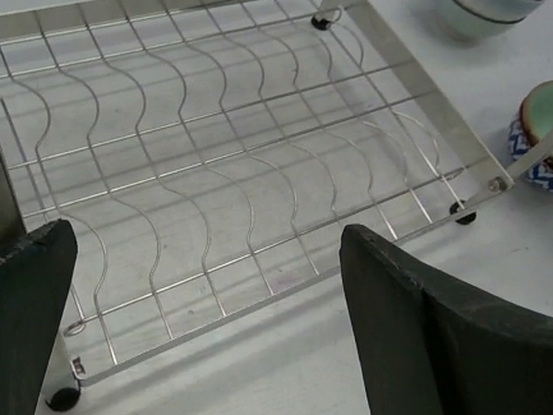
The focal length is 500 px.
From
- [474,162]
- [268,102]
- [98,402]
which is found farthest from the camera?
[268,102]

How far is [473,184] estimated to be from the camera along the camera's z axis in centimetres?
51.9

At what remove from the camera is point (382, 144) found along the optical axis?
0.509 m

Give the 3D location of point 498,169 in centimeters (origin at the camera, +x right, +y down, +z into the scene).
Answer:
(18.6, -3.3, 44.0)

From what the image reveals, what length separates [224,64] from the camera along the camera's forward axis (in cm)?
49.9

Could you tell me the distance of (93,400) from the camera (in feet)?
1.086

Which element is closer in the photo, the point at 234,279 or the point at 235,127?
the point at 234,279

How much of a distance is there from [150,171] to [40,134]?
0.099m

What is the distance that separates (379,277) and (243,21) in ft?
1.566

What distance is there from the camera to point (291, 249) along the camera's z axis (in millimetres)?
426

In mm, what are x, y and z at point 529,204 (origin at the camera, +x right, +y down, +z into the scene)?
(251, -3, 527)

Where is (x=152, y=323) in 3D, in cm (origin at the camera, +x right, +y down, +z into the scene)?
(-9.1, 8.5, 36.5)

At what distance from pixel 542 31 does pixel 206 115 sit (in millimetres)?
490

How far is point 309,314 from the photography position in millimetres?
405

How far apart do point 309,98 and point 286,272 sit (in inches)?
7.48

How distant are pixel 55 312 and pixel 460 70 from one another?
0.571 m

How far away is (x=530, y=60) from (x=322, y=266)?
0.420m

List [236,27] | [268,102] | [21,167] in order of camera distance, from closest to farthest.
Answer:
[21,167] → [268,102] → [236,27]

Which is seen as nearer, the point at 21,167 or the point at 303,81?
the point at 21,167

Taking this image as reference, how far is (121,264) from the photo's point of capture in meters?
0.377

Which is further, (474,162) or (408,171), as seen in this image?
(408,171)

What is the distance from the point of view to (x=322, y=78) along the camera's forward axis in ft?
1.735

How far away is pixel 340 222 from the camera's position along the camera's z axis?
45.3 cm
